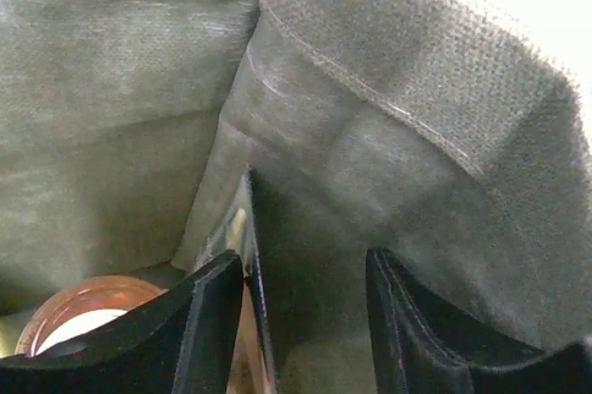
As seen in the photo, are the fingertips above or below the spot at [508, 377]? above
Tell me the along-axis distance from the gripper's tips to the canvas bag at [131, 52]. 0.2 in
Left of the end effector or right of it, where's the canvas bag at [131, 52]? left
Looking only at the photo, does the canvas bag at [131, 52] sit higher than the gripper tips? yes
